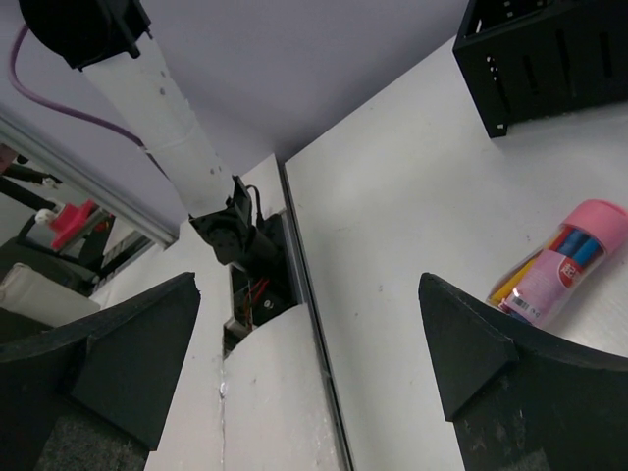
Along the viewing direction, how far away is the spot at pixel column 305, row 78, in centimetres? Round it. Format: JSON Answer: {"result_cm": 70}
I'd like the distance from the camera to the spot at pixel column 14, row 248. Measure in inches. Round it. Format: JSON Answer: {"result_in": 59}
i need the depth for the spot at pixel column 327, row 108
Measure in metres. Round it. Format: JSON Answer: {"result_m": 0.75}
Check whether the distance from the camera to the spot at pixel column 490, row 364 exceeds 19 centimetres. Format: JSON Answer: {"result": false}
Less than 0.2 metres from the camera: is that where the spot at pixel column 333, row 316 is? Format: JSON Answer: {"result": false}
